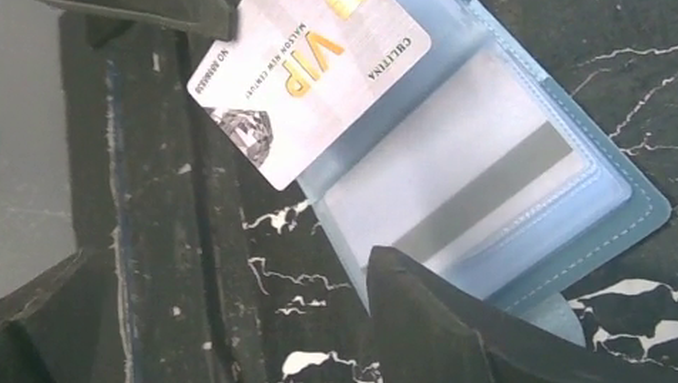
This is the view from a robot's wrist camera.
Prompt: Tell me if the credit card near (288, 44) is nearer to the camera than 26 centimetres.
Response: yes

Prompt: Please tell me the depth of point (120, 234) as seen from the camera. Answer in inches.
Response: roughly 14.0 inches

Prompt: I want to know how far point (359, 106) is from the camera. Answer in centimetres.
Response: roughly 19.5 centimetres

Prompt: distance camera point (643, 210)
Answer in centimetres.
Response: roughly 19.1 centimetres

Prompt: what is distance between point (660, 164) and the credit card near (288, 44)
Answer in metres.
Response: roughly 0.117 metres

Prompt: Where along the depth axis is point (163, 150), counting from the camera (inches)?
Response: roughly 13.7 inches

